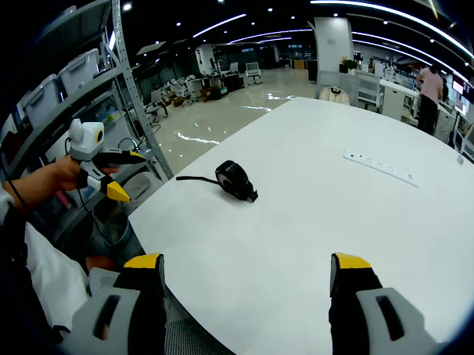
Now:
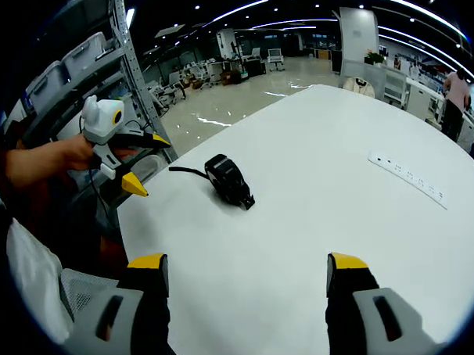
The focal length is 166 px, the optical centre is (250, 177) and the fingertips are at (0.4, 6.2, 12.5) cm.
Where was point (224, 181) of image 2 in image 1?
[234, 180]
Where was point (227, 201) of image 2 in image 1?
[236, 197]
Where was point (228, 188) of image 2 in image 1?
[237, 185]
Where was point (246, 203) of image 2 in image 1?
[251, 196]
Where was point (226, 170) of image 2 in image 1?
[235, 171]
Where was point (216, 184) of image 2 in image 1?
[226, 184]
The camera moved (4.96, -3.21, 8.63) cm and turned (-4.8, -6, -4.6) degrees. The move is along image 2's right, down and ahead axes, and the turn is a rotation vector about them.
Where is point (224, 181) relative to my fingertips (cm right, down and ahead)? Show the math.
In image 1: (234, 180)
Lens distortion: small
With the camera's turn undone = (234, 180) rotated by (4.8, 6, 4.6) degrees = (252, 166)
Disparity in x = 252 − 224 = 28 px
Pixels from centre = 252 − 250 = 2 px
Depth = (focal length × move right − pixels from centre × move ahead) / disparity = (166 × 4.96 − 2 × 8.63) / 28 = (823.36 − 17.26) / 28 = 806.1 / 28 = 28.8 cm
Right of the camera = (x − centre x) × depth / focal length = (224 − 250) × 28.8 / 166 = -4.5 cm
Down from the camera = (y − centre y) × depth / focal length = (181 − 177) × 28.8 / 166 = 0.7 cm
From the fingertips = (right, down, depth) − fingertips = (-4.5, 0.7, 28.8) − (0.4, 6.2, 12.5) = (-4.9, -5.5, 16.3) cm
Between the fingers? no
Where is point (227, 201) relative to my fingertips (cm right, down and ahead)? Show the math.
In image 1: (236, 197)
Lens distortion: small
With the camera's turn undone = (236, 197) rotated by (4.8, 6, 4.6) degrees = (252, 182)
Disparity in x = 252 − 227 = 25 px
Pixels from centre = 252 − 250 = 2 px
Depth = (focal length × move right − pixels from centre × move ahead) / disparity = (166 × 4.96 − 2 × 8.63) / 25 = (823.36 − 17.26) / 25 = 806.1 / 25 = 32.2 cm
Right of the camera = (x − centre x) × depth / focal length = (227 − 250) × 32.2 / 166 = -4.5 cm
Down from the camera = (y − centre y) × depth / focal length = (201 − 177) × 32.2 / 166 = 4.7 cm
From the fingertips = (right, down, depth) − fingertips = (-4.5, 4.7, 32.2) − (0.4, 6.2, 12.5) = (-4.9, -1.5, 19.7) cm
Between the fingers? no
